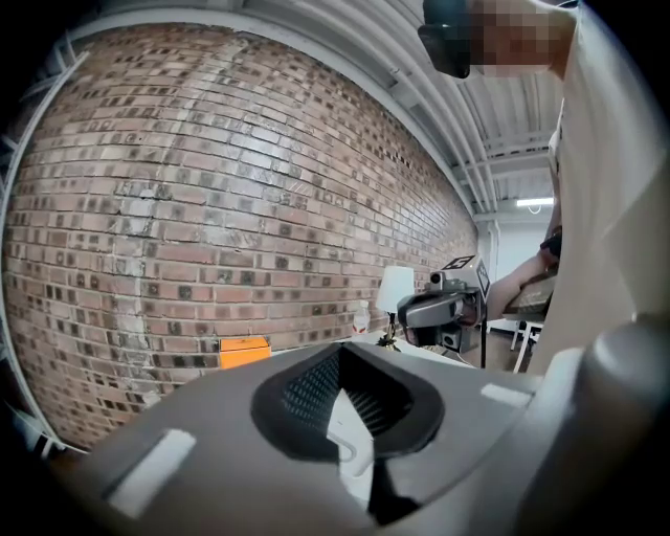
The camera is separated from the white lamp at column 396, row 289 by fifty-eight centimetres.
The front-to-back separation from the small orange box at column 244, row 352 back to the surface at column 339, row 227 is thirty-one centimetres.
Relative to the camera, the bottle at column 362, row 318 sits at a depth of sixty-three centimetres.
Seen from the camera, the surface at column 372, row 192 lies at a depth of eighty-three centimetres.
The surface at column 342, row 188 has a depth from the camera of seventy-one centimetres.
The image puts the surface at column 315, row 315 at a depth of sixty-four centimetres.
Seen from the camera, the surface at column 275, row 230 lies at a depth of fifty-four centimetres.
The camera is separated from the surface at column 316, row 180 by sixty-three centimetres.
